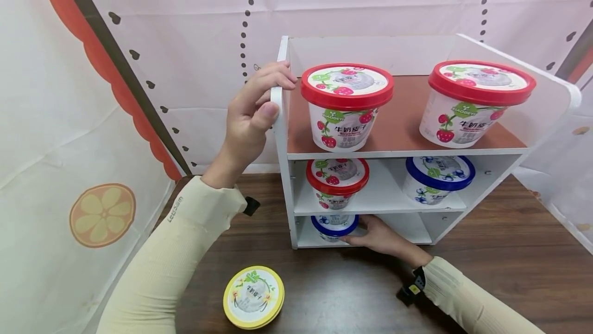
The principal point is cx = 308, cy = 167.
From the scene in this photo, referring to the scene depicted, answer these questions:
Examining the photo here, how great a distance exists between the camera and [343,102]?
0.218 meters

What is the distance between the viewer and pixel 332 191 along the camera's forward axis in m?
0.349

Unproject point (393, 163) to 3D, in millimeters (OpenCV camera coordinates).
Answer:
(178, -10, 470)

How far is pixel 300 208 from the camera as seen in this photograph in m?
0.386

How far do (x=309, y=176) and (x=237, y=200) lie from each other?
0.112 metres

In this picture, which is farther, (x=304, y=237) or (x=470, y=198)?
(x=304, y=237)

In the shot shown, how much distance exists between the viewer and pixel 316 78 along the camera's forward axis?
240 mm

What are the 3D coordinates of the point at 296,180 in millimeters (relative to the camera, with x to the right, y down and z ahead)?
(-23, 28, 427)

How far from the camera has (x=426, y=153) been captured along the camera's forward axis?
11.17 inches

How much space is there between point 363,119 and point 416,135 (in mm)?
108

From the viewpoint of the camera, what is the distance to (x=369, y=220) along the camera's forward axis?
45.6 centimetres

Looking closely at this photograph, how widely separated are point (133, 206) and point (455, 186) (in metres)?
0.627

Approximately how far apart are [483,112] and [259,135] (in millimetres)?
236

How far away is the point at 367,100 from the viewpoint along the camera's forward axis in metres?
0.219

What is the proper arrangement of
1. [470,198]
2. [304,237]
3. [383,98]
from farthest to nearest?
[304,237] → [470,198] → [383,98]

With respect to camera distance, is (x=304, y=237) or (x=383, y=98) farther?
(x=304, y=237)

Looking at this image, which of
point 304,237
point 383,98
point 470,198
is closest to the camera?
point 383,98

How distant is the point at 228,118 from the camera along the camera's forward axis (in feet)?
0.875

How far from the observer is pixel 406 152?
0.280 metres

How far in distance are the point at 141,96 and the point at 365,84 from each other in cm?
50.1

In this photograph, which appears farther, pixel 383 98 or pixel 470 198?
pixel 470 198

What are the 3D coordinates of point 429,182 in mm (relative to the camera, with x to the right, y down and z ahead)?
(185, 26, 344)

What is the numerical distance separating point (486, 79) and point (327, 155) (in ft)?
0.622
